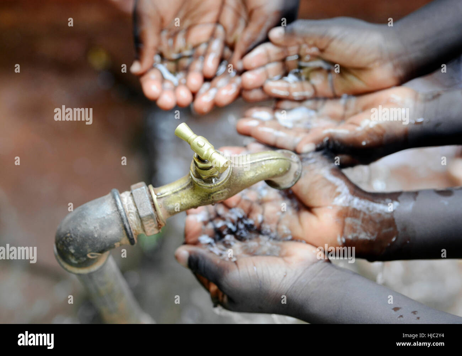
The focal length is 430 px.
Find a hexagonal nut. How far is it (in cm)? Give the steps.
Location: (144, 207)
Opposite edges: (137, 183), (152, 234)
Size in pixels = √((152 - 137)² + (234 - 183)²) = 53 px
Real size ≈ 2.9 cm
Depth = focal length × real size / size in pixels = 430 × 2.9 / 53 = 23.5 cm
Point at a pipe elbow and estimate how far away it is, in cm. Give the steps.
Location: (92, 233)
Opposite edges: (61, 265), (123, 194)
Size in pixels = √((123 - 61)² + (265 - 194)²) = 94 px
Real size ≈ 5.1 cm
Depth = focal length × real size / size in pixels = 430 × 5.1 / 94 = 23.3 cm
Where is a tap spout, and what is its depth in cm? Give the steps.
Location: (229, 180)
Opposite edges: (157, 201), (300, 161)
Size in pixels = √((300 - 157)² + (201 - 161)²) = 148 px
Real size ≈ 8.5 cm
Depth = focal length × real size / size in pixels = 430 × 8.5 / 148 = 24.7 cm
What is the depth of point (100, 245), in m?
0.236
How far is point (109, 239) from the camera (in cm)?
23.5
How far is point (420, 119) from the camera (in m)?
0.289
